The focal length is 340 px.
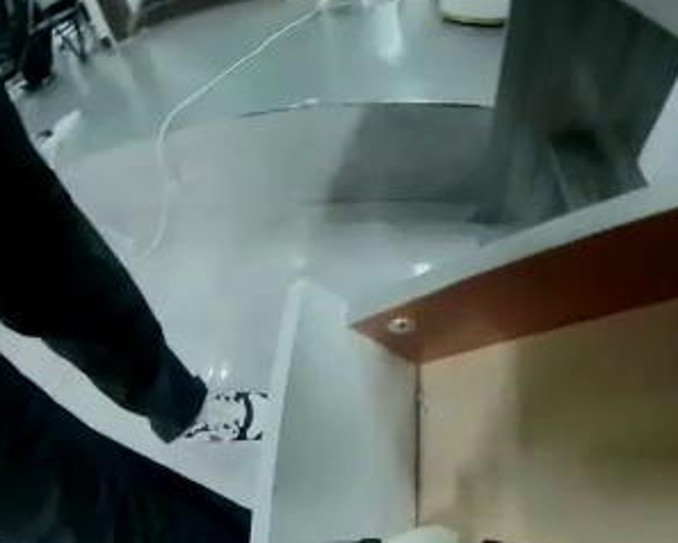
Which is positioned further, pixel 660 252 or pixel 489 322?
pixel 489 322

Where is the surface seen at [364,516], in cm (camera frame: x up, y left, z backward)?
(-10.1, -0.6, -12.0)

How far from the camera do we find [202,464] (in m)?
0.702

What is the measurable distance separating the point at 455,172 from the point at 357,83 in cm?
31.0

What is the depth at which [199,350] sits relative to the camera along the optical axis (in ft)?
2.898

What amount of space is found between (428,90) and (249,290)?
641 mm

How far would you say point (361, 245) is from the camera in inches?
35.21

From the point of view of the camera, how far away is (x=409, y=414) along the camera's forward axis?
164 millimetres

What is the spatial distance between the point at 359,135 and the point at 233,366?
60.7cm

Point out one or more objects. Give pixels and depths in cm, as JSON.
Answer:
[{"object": "drawer", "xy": [654, 270], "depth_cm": 9.1}]

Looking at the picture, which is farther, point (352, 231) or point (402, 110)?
point (352, 231)

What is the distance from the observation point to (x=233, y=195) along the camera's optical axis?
3.361 ft

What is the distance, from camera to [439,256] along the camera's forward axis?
2.724ft

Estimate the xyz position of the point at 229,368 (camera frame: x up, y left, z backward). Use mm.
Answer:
(-225, 276, -837)

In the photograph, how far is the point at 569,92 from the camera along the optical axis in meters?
0.561

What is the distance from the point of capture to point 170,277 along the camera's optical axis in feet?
3.391

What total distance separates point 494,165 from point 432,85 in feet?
0.782

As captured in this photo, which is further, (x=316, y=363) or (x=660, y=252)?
(x=316, y=363)
